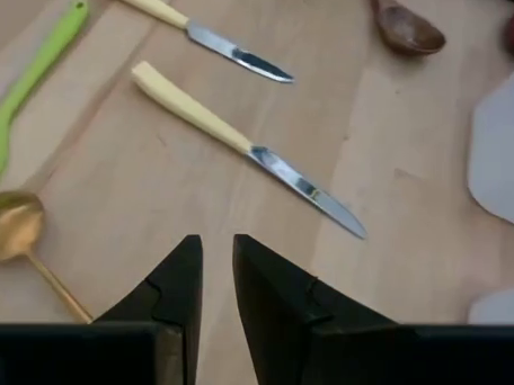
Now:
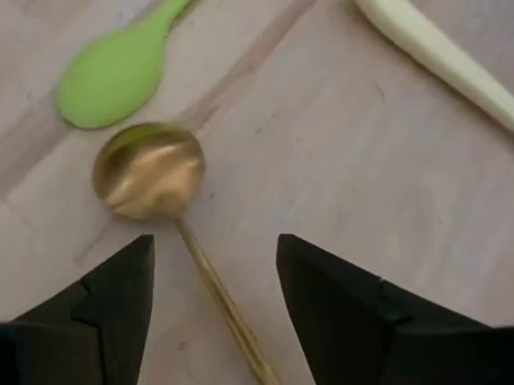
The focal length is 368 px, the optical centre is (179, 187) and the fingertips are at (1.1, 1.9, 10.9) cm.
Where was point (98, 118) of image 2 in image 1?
out of view
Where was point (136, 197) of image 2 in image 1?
[0, 247]
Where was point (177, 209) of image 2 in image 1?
[30, 249]
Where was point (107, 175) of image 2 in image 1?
out of view
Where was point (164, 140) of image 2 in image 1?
[15, 203]
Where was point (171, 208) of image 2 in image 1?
[27, 249]
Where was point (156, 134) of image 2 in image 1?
[8, 200]
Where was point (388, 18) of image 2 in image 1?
[158, 95]
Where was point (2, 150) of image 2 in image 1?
out of view
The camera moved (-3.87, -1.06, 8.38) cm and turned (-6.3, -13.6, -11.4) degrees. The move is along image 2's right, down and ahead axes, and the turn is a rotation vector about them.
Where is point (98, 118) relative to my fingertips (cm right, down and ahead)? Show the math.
In image 1: out of view, so can't triangulate
Depth by eye ≈ 17.5 cm
Right of the camera = (x - centre x) * depth / focal length = (98 - 179) * 17.5 / 368 = -3.9 cm
Down from the camera = (y - centre y) * depth / focal length = (118 - 187) * 17.5 / 368 = -3.3 cm
Offset = (right, down, depth) - fingertips = (-3.9, -3.3, 17.5) - (1.1, 1.9, 10.9) = (-5.0, -5.2, 6.6) cm
Is that point where the fingertips would close? no
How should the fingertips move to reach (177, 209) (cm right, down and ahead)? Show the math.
In image 1: (30, 249)
Lens distortion: small
Without the rotation = (30, 249) rotated by (6.3, 13.6, 11.4) degrees = (120, 185)
Shift in x = 120 - 177 = -57 px
Pixels from centre = 120 - 179 = -59 px
Depth = (focal length * move right - pixels from centre * move ahead) / shift = (368 * (-3.87) - (-59) * 8.38) / (-57) = (-1424.16 - (-494.42)) / (-57) = -929.74 / (-57) = 16.3 cm
Right of the camera = (x - centre x) * depth / focal length = (177 - 179) * 16.3 / 368 = -0.1 cm
Down from the camera = (y - centre y) * depth / focal length = (209 - 187) * 16.3 / 368 = 1.0 cm
Offset = (right, down, depth) - fingertips = (-0.1, 1.0, 16.3) - (1.1, 1.9, 10.9) = (-1.2, -0.9, 5.4) cm
Is that point where the fingertips would close? no
